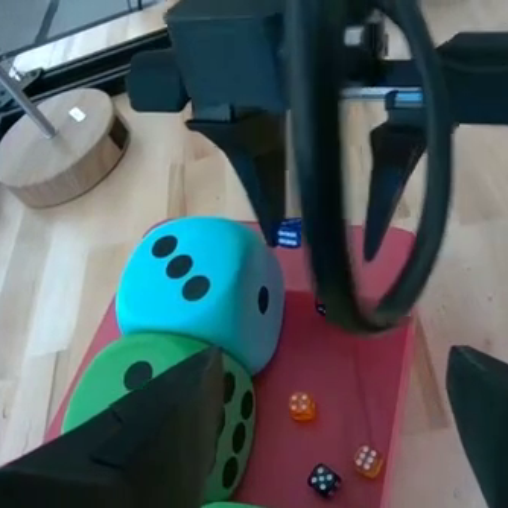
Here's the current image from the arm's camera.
If this photo were printed on clear film and viewed from the front, would the orange die at (300, 402) be on the right or left of the teal die at (203, 288)?
Right
If you packed items into a bag while scanning the picture left to right, would the orange die at (300, 402) go in after the green die at (142, 355)?
Yes
Someone directly behind the camera, looking where it looks, wants to face the green die at (142, 355). Should they turn left or right?
Left
